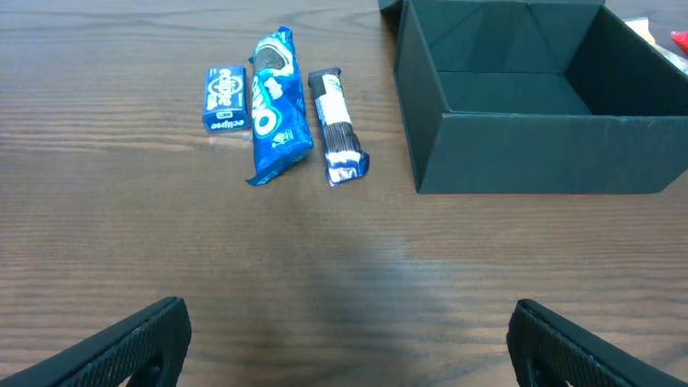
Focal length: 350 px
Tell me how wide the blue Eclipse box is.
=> ~0.036 meters
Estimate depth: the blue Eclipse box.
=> ~0.304 meters
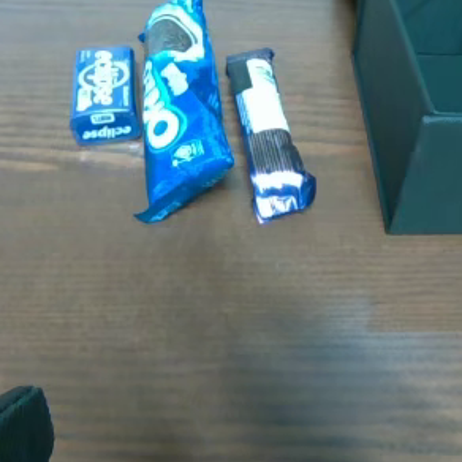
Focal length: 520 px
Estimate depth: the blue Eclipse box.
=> ~0.304 meters
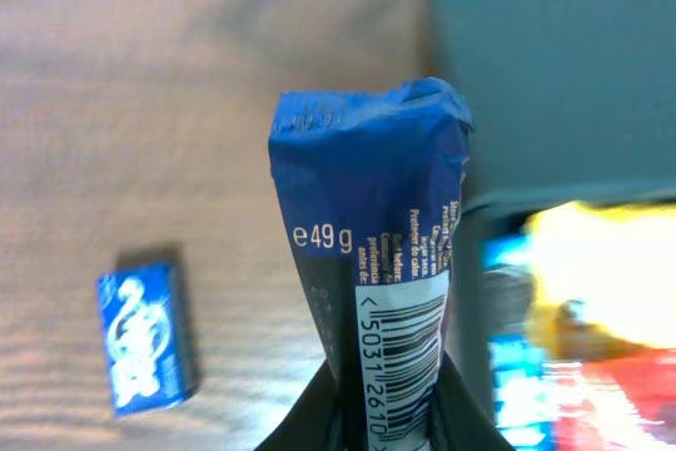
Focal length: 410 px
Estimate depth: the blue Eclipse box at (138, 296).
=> ~0.218 meters
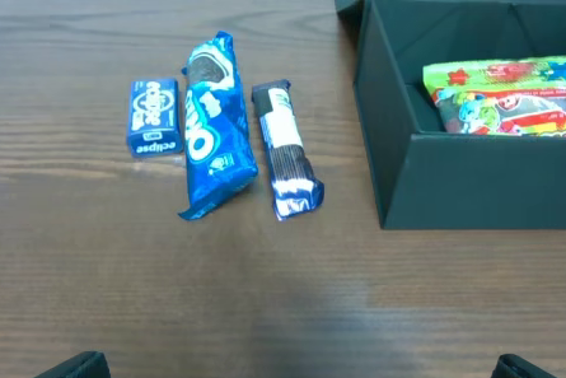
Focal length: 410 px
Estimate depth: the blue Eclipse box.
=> ~0.304 meters
